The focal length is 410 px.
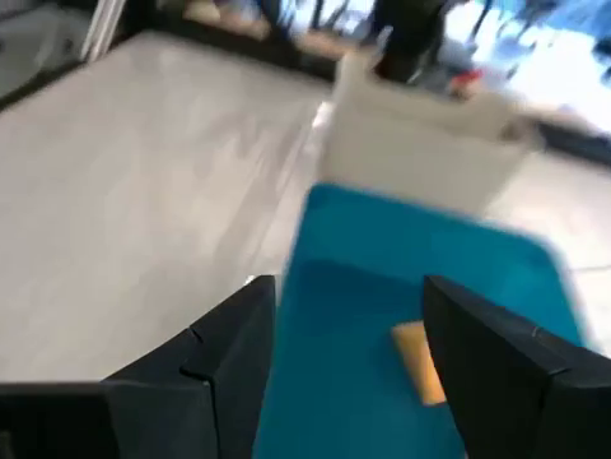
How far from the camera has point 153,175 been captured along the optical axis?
1.229ft

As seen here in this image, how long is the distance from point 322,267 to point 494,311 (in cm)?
24.9

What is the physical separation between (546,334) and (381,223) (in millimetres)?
238

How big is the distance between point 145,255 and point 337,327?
0.492 feet

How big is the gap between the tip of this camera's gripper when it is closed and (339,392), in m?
0.170

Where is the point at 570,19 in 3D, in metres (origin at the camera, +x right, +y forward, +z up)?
(2.349, 3.505, 1.851)

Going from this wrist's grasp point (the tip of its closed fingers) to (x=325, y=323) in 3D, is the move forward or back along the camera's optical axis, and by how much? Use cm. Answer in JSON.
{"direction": "forward", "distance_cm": 18.3}

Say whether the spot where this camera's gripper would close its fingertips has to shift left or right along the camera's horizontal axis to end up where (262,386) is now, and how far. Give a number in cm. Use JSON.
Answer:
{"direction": "left", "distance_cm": 2.3}

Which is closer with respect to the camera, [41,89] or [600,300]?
[600,300]

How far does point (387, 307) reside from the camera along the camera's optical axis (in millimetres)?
312

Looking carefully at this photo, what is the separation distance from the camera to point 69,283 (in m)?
0.280

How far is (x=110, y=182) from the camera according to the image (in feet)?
1.173

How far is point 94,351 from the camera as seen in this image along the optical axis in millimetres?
249

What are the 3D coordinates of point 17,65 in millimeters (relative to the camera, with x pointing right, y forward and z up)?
(-1477, 2138, 840)

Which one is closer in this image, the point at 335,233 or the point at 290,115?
the point at 335,233

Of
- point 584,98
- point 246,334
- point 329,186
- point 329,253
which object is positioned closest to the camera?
point 246,334

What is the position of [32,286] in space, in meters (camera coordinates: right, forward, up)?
(-0.178, 0.274, -0.037)

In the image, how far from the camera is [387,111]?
0.476 meters

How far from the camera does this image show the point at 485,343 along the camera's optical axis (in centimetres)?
7.5

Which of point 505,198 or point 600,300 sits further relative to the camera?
point 505,198

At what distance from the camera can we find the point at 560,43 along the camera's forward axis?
3651 millimetres

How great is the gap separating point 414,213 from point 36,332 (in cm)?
25.6

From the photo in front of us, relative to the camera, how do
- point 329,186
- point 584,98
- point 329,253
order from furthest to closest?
1. point 584,98
2. point 329,253
3. point 329,186

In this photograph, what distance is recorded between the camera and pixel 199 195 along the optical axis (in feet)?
1.200

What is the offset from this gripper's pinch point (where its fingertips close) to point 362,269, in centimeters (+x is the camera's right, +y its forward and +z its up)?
(3.2, 22.6, -1.5)

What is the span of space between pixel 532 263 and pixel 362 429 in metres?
0.174

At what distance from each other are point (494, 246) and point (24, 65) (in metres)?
2.582
